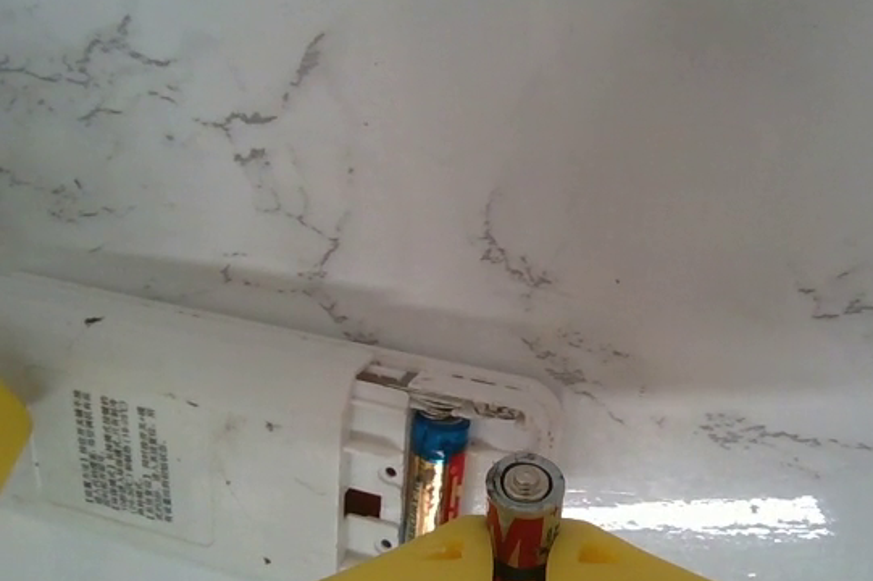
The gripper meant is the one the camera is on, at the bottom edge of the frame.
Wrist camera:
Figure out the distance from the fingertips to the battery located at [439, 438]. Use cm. 2.7 centimetres
